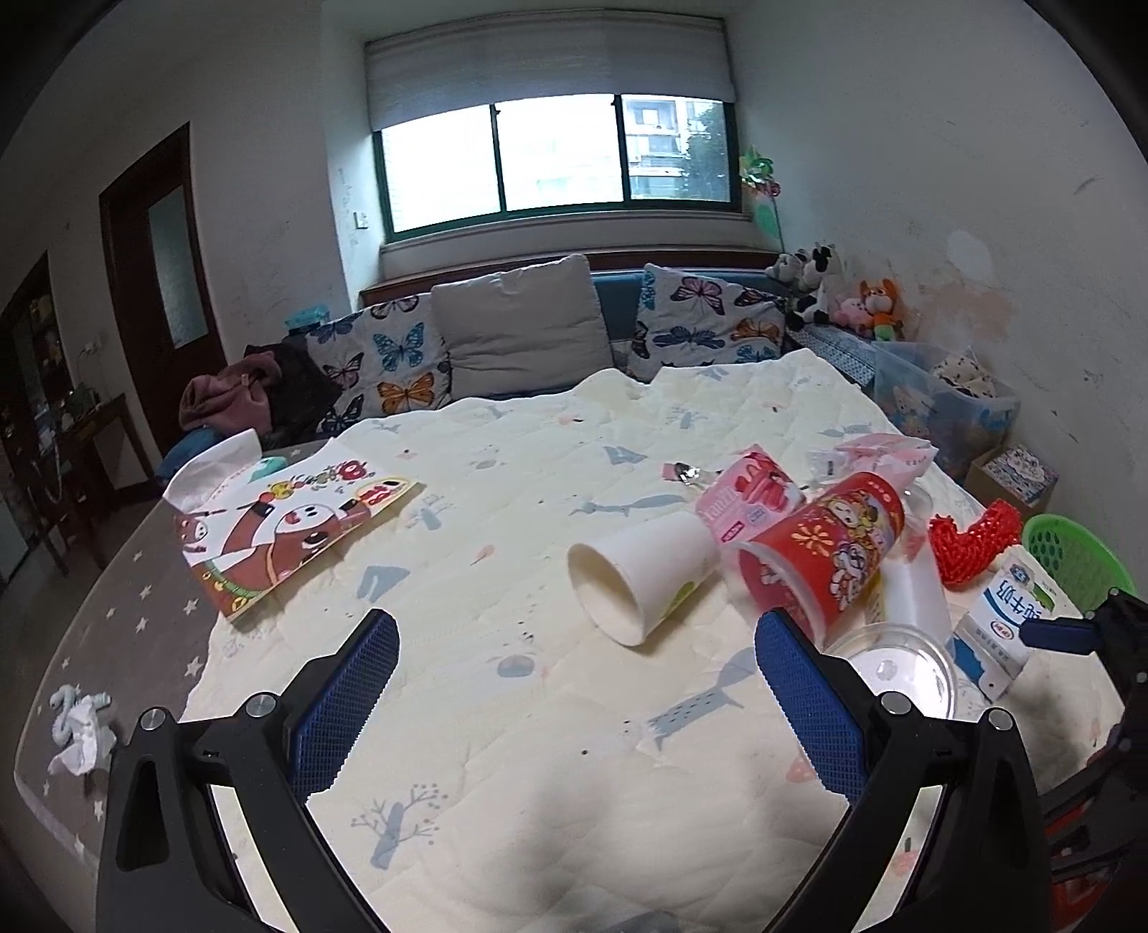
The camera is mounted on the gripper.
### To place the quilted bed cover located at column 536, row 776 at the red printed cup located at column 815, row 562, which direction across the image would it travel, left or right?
right

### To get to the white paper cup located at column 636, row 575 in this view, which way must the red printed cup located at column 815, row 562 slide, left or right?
left

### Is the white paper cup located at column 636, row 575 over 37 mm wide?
yes

